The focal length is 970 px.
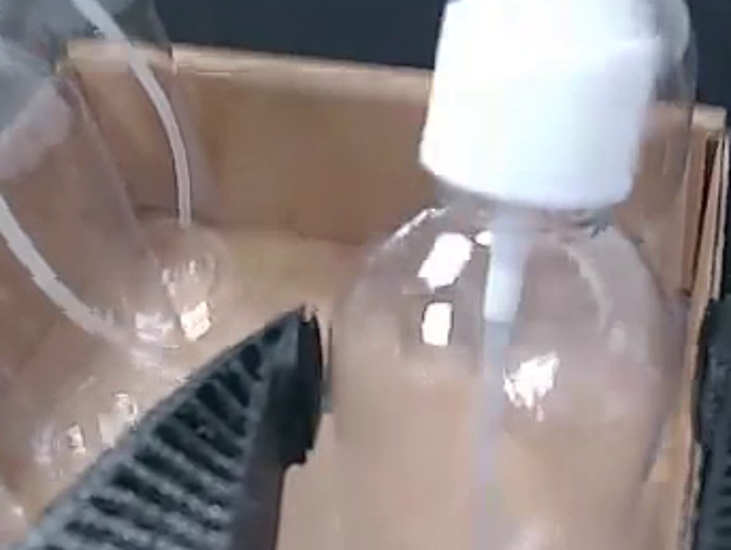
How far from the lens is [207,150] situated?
24.1cm

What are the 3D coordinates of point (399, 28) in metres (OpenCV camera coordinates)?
(0.011, -0.079, 0.304)

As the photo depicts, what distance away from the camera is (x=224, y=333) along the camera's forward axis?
0.232m

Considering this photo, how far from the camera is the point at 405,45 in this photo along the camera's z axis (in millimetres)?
298

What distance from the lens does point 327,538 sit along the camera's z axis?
194 millimetres

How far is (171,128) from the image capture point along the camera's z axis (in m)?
0.230

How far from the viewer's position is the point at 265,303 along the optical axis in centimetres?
23.7

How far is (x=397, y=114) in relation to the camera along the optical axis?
0.215 meters

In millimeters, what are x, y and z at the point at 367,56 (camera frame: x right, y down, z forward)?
(1, -67, 294)

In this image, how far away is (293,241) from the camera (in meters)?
0.250

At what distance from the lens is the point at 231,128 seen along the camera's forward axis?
233 millimetres
